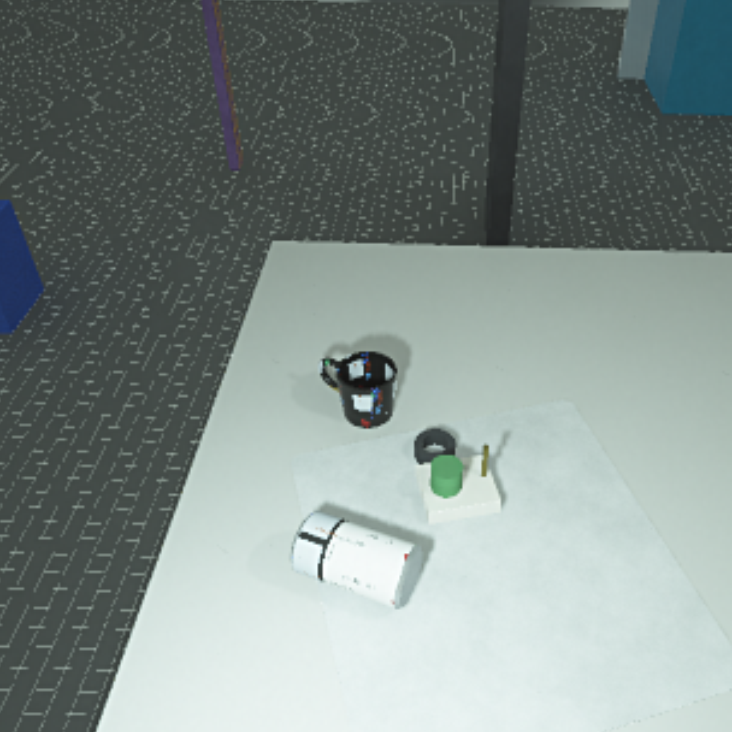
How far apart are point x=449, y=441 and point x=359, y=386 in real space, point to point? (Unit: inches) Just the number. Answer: 6.1
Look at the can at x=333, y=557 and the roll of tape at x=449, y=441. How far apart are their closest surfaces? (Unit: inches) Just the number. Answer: 5.4
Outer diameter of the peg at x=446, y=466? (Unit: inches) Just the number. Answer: 1.4
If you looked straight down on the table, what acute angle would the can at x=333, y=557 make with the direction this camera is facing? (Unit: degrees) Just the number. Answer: 62
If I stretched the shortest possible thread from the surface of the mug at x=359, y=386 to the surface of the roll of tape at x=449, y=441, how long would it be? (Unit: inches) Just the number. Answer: 2.2
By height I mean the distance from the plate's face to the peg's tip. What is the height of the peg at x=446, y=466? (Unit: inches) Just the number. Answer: 1.3
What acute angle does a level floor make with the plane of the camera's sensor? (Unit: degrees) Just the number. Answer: 50
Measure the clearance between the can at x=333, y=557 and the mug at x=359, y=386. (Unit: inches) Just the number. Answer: 6.7
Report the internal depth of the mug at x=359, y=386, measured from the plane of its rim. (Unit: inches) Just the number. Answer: 2.7
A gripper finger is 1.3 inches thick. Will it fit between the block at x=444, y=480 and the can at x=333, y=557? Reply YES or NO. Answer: YES
